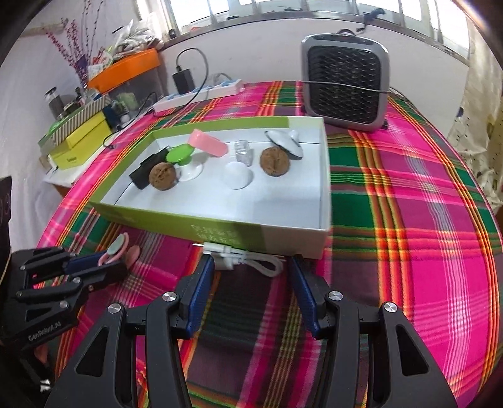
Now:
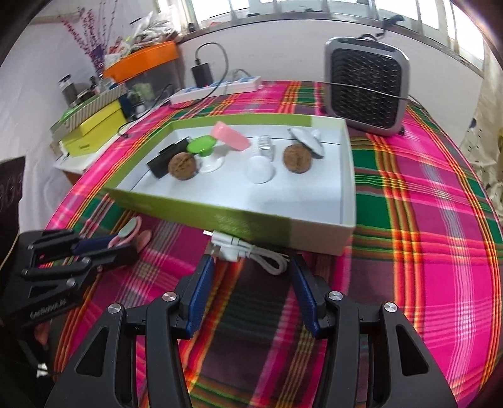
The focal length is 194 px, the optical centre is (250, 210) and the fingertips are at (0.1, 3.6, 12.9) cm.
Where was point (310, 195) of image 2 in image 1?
[288, 198]
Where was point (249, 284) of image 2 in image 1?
[229, 292]
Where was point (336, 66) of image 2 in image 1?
[312, 64]
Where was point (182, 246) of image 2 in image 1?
[165, 257]
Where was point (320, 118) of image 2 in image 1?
[297, 118]
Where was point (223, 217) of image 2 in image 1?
[199, 227]
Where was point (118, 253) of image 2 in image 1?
[108, 271]
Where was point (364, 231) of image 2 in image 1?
[346, 231]
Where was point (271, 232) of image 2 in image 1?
[247, 239]
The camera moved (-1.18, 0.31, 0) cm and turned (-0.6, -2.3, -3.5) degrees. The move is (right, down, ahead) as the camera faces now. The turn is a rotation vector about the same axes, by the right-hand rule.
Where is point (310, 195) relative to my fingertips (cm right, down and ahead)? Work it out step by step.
Match in image 1: (288, 198)
Lens distortion: too large to triangulate
Depth ≈ 16.0 cm
Right of the camera ≈ 5.1 cm
Down from the camera ≈ -1.3 cm
From the fingertips = (right, down, depth) − fingertips = (5.1, -1.3, 16.0) − (0.1, 3.6, 12.9) = (5.0, -4.9, 3.1) cm
Between the fingers? no
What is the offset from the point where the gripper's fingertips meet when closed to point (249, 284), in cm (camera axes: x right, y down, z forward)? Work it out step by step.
Match in image 1: (229, 292)
Lens distortion: too large to triangulate
Depth ≈ 12.3 cm
Right of the camera ≈ 0.0 cm
Down from the camera ≈ 5.0 cm
From the fingertips = (right, down, depth) − fingertips = (0.0, 5.0, 12.3) − (0.1, 3.6, 12.9) = (-0.1, 1.4, -0.6) cm
Between the fingers? maybe
